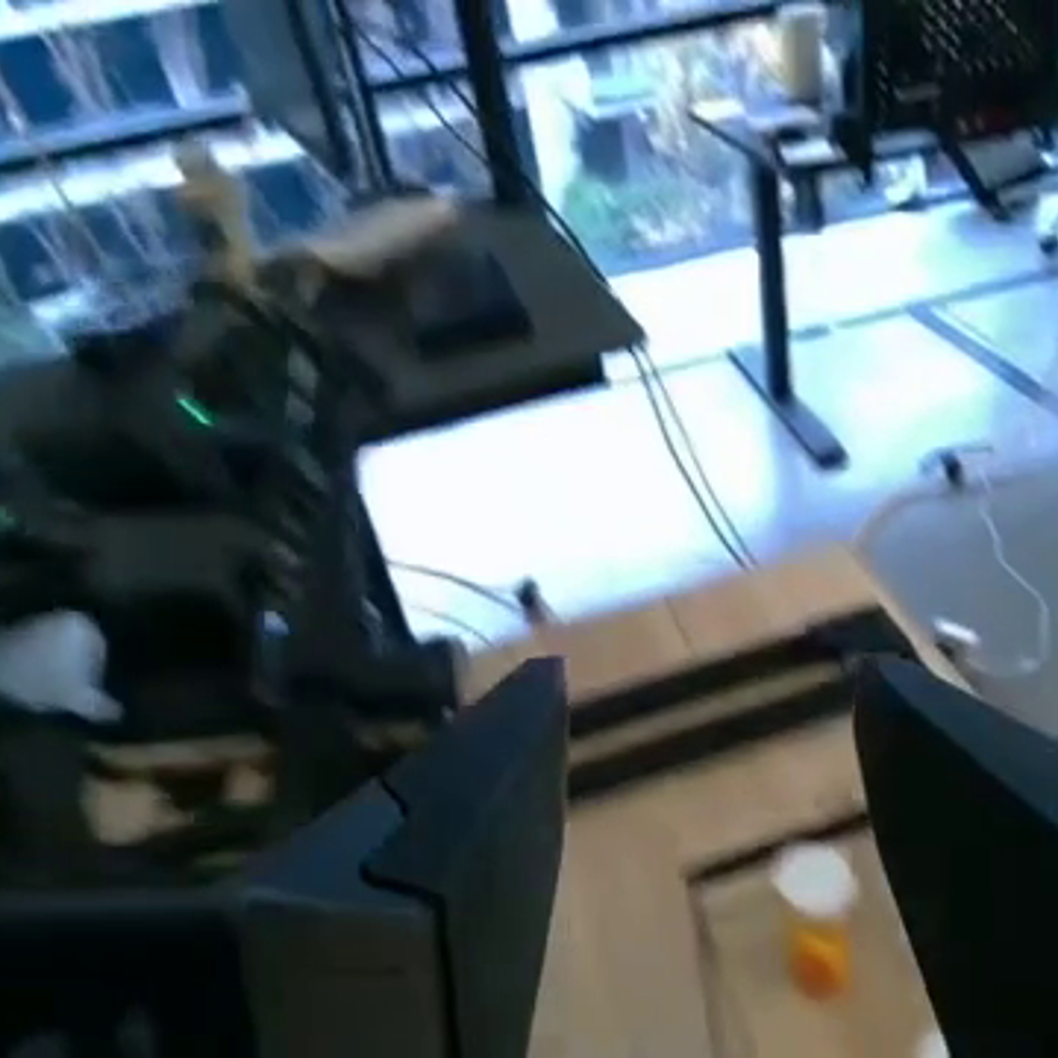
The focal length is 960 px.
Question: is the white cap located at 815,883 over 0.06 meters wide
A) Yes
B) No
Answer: B) No

